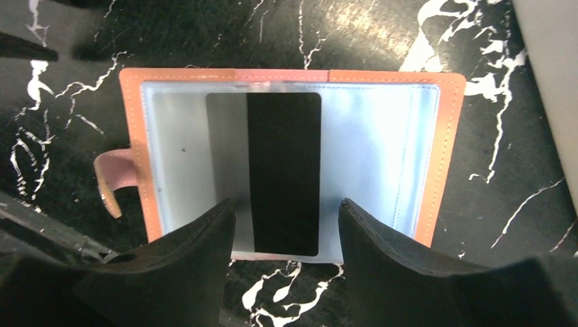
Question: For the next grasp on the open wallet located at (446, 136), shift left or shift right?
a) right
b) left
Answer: a

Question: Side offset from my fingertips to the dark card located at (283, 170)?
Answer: 0.1 centimeters to the left.

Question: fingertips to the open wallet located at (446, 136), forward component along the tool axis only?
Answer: 1.8 centimeters.

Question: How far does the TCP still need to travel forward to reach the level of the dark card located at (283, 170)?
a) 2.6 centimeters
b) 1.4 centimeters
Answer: b

